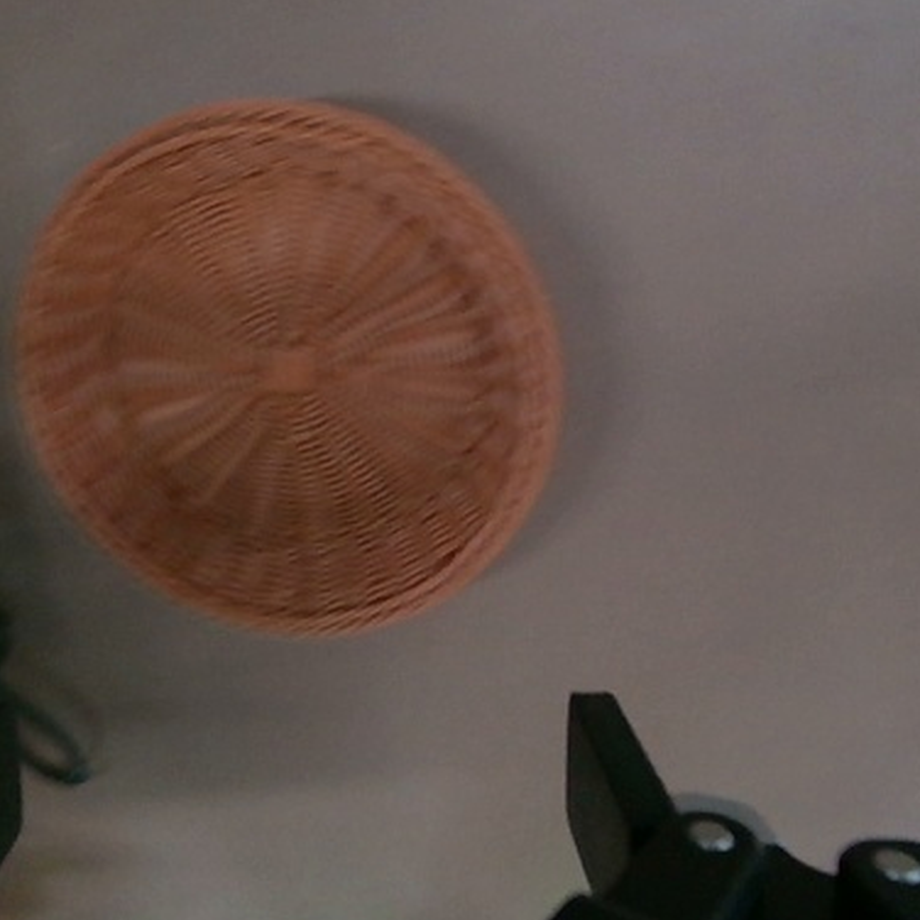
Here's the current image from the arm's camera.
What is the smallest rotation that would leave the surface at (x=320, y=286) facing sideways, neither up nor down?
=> 88 degrees
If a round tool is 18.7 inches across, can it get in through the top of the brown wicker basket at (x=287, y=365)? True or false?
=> false
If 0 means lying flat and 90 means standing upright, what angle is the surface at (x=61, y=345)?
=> 53 degrees
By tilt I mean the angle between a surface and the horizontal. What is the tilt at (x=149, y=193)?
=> 53 degrees
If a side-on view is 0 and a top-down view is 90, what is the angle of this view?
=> 68 degrees
